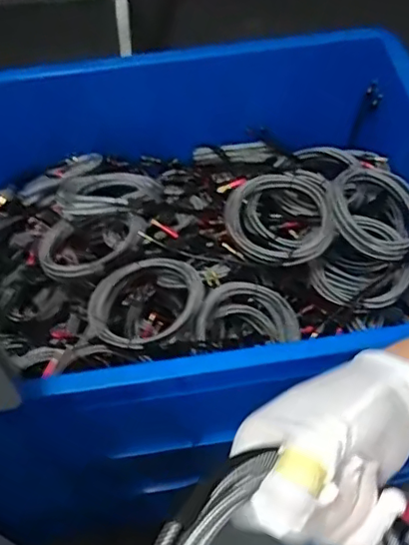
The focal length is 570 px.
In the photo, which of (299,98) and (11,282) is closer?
(11,282)

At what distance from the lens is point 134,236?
0.81m

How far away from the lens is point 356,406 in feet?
0.83

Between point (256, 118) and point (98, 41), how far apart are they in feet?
2.69

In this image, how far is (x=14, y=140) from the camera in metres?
1.08

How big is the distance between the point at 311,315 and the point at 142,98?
495 millimetres

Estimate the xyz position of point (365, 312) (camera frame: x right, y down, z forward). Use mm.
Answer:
(223, 58, 787)

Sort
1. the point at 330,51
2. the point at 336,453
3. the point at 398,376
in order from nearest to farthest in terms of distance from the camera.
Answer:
the point at 336,453, the point at 398,376, the point at 330,51

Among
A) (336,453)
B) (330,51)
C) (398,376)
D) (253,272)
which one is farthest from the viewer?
(330,51)

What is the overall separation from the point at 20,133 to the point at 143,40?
53.14 inches

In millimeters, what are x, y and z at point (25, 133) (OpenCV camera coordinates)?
(-297, -219, 1074)

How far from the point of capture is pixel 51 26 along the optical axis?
5.634 feet

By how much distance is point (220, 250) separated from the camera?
802 millimetres

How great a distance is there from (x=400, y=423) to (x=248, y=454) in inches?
3.17

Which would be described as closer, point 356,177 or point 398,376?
point 398,376

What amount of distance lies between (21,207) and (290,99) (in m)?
0.47

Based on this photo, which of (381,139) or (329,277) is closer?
(329,277)

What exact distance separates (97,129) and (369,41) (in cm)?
46.7

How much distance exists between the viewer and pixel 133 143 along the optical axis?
112.6 centimetres

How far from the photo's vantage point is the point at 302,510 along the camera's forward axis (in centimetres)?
22.1

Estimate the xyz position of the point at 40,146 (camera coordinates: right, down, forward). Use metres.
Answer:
(-0.282, -0.205, 1.103)

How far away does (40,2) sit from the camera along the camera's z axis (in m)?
1.68

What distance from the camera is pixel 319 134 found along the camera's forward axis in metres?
1.09
